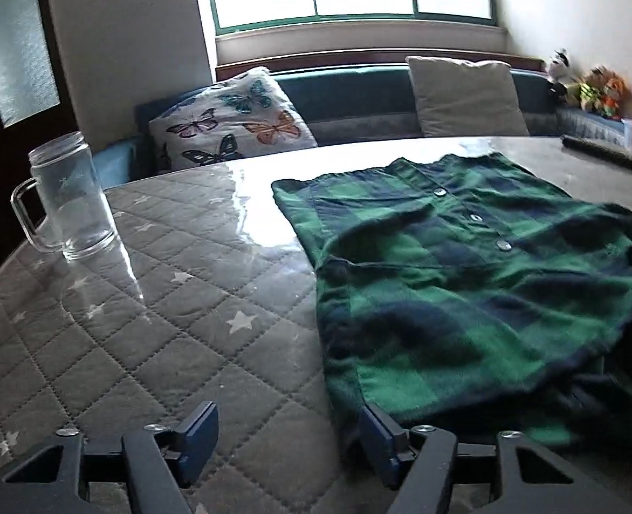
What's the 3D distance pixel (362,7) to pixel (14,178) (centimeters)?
262.7

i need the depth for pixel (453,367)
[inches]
8.2

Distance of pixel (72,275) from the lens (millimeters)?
389

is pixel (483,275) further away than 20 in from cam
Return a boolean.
false

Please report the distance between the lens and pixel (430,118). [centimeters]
189.7

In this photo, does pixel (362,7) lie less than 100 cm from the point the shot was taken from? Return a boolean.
false

